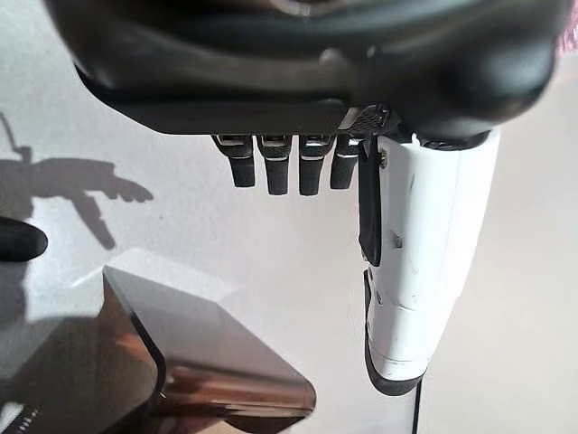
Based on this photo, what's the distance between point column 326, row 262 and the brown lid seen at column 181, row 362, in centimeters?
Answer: Estimated: 74.9 centimeters.
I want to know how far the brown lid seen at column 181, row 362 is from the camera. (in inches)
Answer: 11.2 inches, roughly.
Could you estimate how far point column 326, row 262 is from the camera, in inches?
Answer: Looks like 39.4 inches.
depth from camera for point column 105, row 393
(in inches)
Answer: Approximately 20.4 inches.
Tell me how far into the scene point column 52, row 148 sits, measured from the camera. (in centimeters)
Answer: About 47.7 centimeters.
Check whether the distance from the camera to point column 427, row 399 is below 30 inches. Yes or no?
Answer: No
